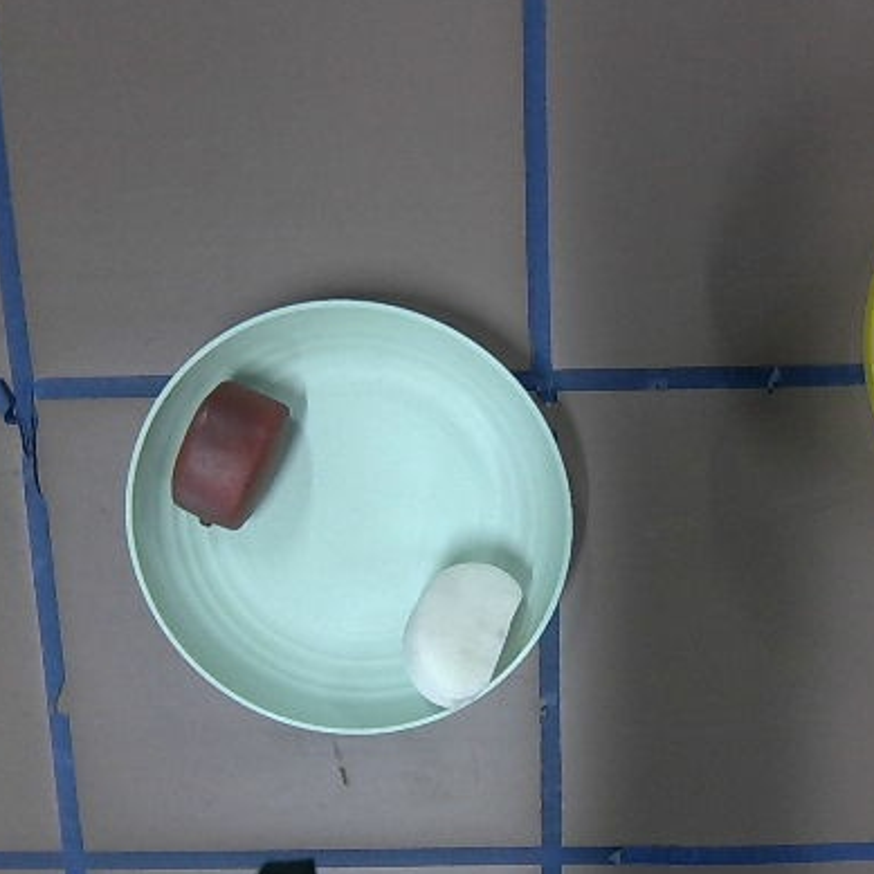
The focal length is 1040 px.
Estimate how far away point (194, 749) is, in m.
0.520
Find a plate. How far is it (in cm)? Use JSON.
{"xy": [421, 463], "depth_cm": 49.0}
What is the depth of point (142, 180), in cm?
47.0
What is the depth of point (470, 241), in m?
0.474
